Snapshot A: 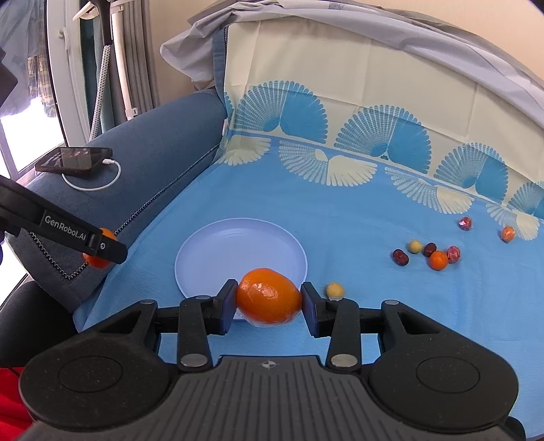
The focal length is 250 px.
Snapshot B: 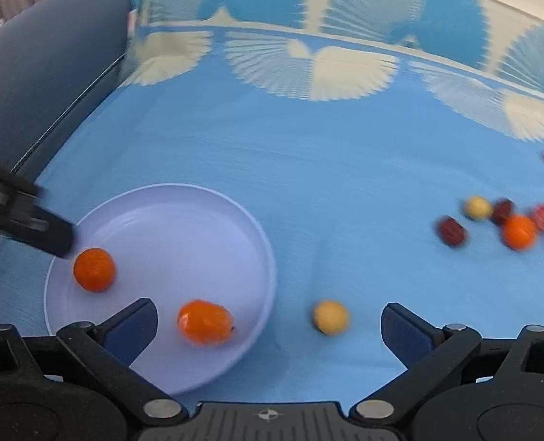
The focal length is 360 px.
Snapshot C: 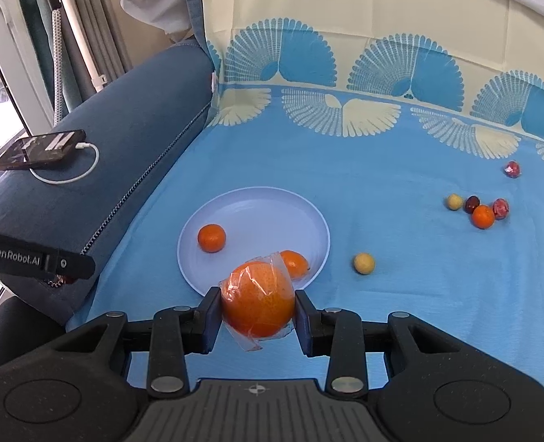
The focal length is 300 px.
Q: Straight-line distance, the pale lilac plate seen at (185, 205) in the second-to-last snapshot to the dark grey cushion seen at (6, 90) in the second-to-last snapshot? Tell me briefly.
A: 26.5 cm
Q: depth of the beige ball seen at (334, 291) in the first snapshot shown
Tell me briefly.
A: 35.1 cm.
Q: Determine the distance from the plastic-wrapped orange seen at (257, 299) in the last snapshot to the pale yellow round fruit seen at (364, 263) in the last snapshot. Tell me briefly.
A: ~27.1 cm
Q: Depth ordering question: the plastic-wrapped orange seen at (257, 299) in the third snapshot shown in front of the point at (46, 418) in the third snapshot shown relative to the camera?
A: No.
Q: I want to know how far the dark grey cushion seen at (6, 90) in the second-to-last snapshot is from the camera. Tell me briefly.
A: Around 31.7 cm.
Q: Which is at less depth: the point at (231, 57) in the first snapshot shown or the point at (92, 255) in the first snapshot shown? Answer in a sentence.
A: The point at (92, 255) in the first snapshot shown sits closer.
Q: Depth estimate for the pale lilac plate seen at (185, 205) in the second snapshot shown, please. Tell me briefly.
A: About 33.7 cm.
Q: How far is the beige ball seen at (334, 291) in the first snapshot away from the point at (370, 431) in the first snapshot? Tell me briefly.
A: About 33.1 cm, straight-line.
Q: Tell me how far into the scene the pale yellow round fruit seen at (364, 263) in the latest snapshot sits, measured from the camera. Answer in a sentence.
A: The camera is 36.5 cm from the pale yellow round fruit seen at (364, 263) in the latest snapshot.
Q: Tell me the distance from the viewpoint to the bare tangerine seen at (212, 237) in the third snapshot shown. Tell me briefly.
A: 40.0 cm, roughly.
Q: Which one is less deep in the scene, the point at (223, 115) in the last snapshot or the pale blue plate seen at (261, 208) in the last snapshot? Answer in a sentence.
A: Pretty sure it's the pale blue plate seen at (261, 208) in the last snapshot.
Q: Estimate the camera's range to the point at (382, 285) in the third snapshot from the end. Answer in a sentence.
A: It's 37.4 cm away.
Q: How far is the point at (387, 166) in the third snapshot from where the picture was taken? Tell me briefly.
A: Depth: 50.8 cm.
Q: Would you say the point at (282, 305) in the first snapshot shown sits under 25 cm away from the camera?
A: Yes.
